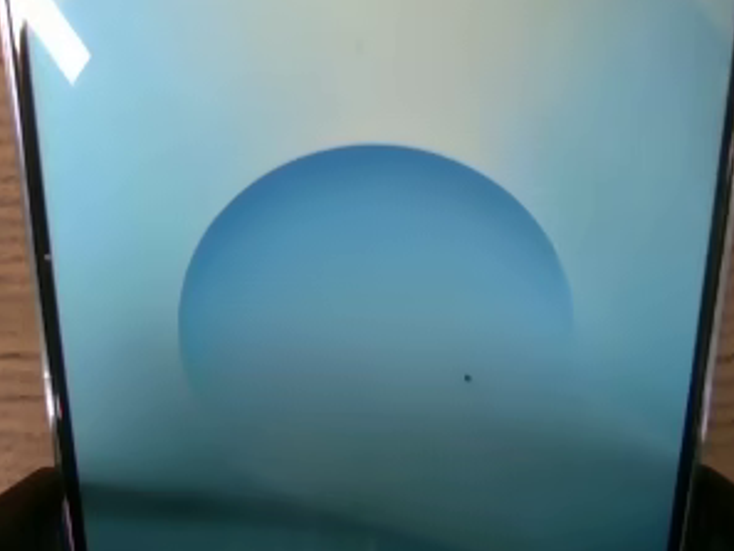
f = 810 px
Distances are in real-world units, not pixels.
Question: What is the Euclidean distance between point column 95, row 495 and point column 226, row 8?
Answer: Roughly 5.5 centimetres

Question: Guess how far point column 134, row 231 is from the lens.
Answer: Roughly 8.2 centimetres

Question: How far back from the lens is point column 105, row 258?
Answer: Roughly 8.2 centimetres

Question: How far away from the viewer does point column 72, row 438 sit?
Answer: Roughly 8.9 centimetres

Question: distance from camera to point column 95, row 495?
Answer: Roughly 9.1 centimetres

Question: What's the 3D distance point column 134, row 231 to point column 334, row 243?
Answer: Roughly 2.0 centimetres

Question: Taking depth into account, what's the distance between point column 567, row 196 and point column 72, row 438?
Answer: Roughly 5.9 centimetres

